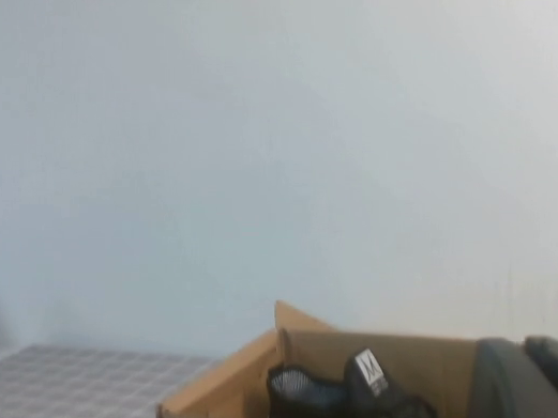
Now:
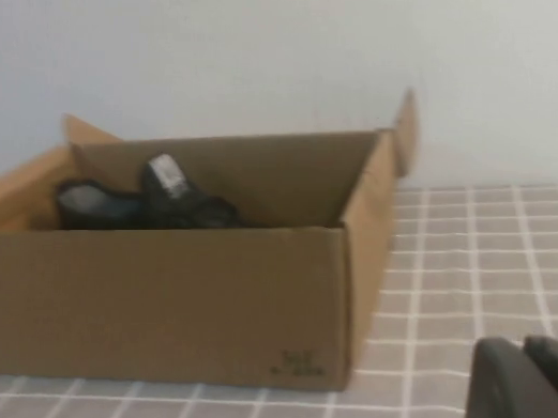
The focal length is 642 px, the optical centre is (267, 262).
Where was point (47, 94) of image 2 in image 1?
[262, 274]
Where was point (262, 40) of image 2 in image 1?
[463, 243]
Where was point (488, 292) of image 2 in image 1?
out of view
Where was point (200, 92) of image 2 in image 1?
[399, 283]
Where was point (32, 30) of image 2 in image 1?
[258, 222]
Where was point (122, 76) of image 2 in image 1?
[329, 264]
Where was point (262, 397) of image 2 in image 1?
out of view
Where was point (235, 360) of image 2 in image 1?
out of view
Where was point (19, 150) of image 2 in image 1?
[230, 317]
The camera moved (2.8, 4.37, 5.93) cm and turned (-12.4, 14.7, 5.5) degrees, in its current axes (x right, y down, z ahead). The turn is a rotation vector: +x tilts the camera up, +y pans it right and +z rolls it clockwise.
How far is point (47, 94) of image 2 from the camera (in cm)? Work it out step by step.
Match in image 1: (262, 274)
Lens distortion: small
Corrected for the turn = (262, 274) rotated by (12.4, -14.7, -5.5) degrees = (85, 139)
Parallax in y = 139 - 94 = 45 px
Pixels from centre = 139 - 262 = -123 px
Depth = (focal length * move down - pixels from centre * move ahead) / parallax = (642 * 4.37 - (-123) * 5.93) / 45 = (2805.54 - (-729.39)) / 45 = 3534.93 / 45 = 78.6 cm
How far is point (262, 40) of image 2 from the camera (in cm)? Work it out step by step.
Match in image 1: (463, 243)
Lens distortion: small
Corrected for the turn = (463, 243) rotated by (12.4, -14.7, -5.5) degrees = (286, 93)
Parallax in y = 93 - 40 = 53 px
Pixels from centre = 93 - 262 = -169 px
Depth = (focal length * move down - pixels from centre * move ahead) / parallax = (642 * 4.37 - (-169) * 5.93) / 53 = (2805.54 - (-1002.17)) / 53 = 3807.71 / 53 = 71.8 cm
